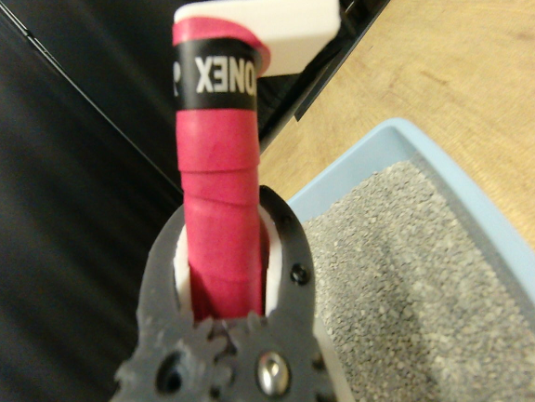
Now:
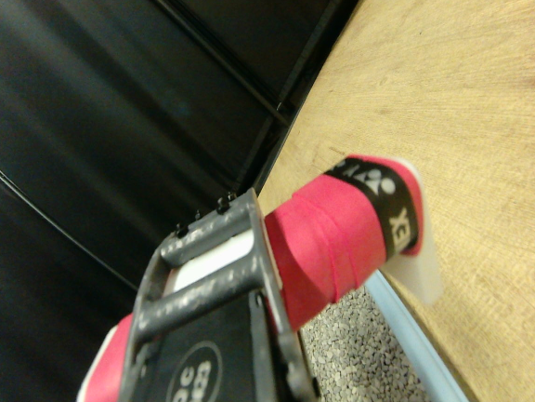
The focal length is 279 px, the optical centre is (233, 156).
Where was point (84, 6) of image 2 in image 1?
out of view
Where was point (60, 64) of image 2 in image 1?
out of view
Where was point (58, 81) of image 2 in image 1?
out of view
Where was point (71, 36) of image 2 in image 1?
out of view
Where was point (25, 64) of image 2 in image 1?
out of view
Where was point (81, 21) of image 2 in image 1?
out of view
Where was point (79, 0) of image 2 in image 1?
out of view
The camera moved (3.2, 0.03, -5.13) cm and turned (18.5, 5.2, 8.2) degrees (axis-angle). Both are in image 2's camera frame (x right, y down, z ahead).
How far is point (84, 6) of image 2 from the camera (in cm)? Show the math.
In image 1: out of view, so can't triangulate
Depth ≈ 60.8 cm
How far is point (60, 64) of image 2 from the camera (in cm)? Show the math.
In image 1: out of view, so can't triangulate
Depth ≈ 61.5 cm
